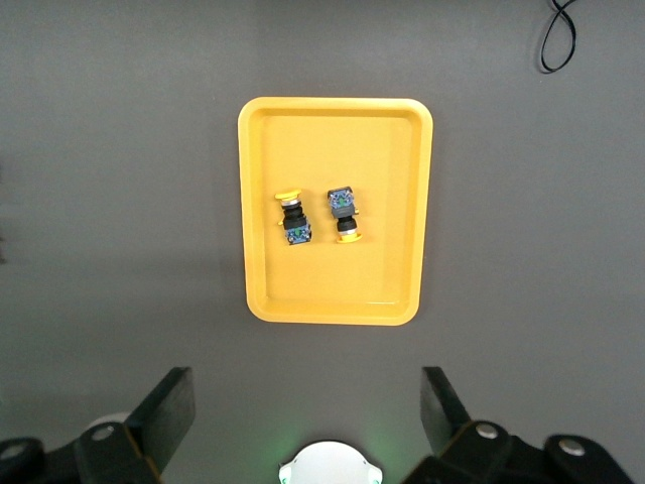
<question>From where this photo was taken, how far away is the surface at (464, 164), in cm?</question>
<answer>56.2</answer>
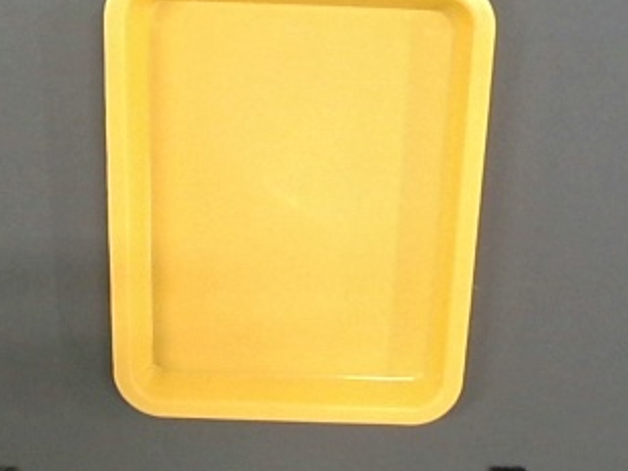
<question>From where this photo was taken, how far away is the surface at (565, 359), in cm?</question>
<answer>63.2</answer>
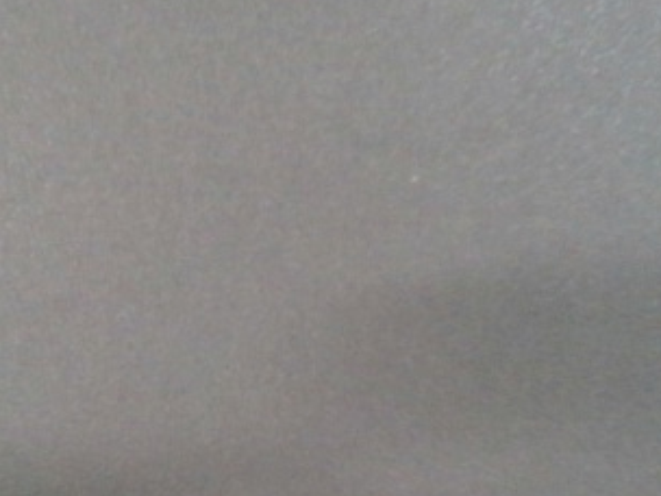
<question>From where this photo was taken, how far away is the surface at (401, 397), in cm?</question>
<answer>15.9</answer>
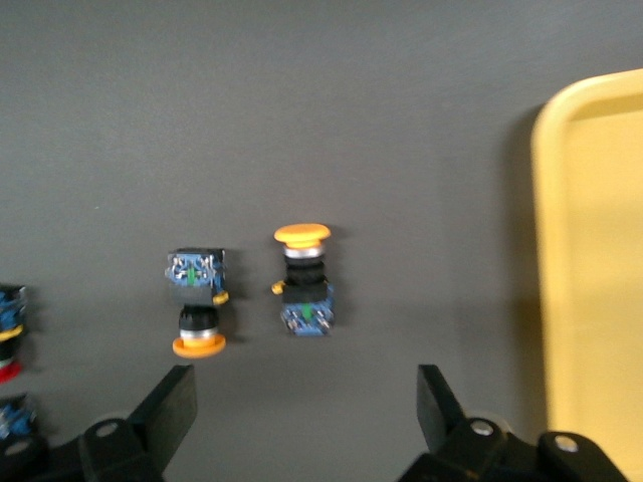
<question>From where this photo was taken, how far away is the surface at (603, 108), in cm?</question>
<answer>25.3</answer>
